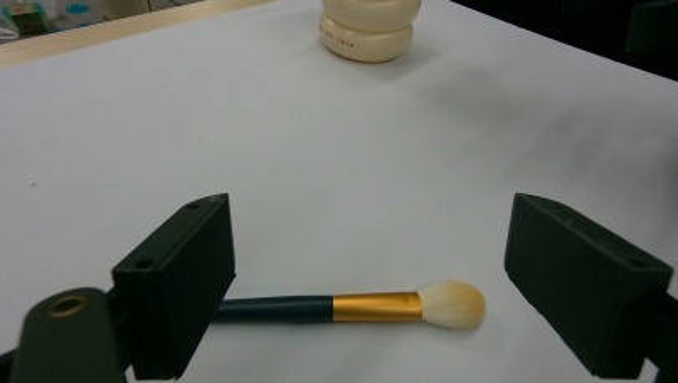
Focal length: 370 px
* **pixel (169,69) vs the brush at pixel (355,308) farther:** Pixel (169,69).
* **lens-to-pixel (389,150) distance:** 0.29 m.
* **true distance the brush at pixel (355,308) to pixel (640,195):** 0.26 m.
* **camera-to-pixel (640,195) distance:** 0.28 m.
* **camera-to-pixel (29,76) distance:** 0.31 m.
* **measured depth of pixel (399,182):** 0.27 m.
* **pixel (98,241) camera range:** 0.21 m.
